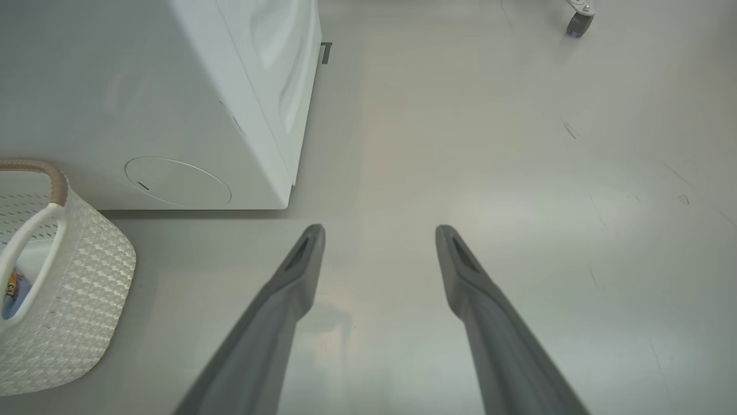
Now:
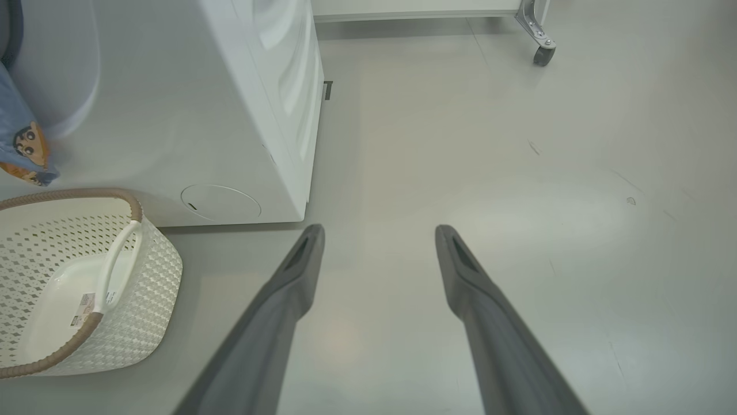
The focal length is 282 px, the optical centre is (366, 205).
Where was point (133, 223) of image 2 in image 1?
[51, 207]
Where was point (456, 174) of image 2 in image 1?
[477, 159]
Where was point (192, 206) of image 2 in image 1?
[143, 185]
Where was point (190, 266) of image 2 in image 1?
[144, 258]
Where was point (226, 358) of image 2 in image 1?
on the gripper
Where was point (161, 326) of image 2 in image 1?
[102, 336]
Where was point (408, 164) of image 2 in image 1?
[419, 144]
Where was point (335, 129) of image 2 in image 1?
[333, 98]
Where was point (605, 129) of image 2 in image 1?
[651, 113]
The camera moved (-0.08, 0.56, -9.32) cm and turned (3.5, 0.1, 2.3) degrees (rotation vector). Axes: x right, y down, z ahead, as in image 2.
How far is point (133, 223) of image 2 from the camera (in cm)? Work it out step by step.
In image 1: (51, 207)
Lens distortion: too large to triangulate
Depth by eye ~ 32.8 cm
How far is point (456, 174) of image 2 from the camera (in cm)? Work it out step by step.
In image 1: (477, 159)
Lens distortion: small
Corrected for the turn = (477, 159) rotated by (-3.5, -0.1, -2.3) degrees = (474, 172)
Shift in x = 474 - 456 = 18 px
Pixels from centre = 474 - 366 = 108 px
Depth = (focal length * move right - pixels from centre * move ahead) / shift = (282 * (-0.08) - 108 * (-9.32)) / 18 = (-22.56 - (-1006.56)) / 18 = 984 / 18 = 54.7 cm
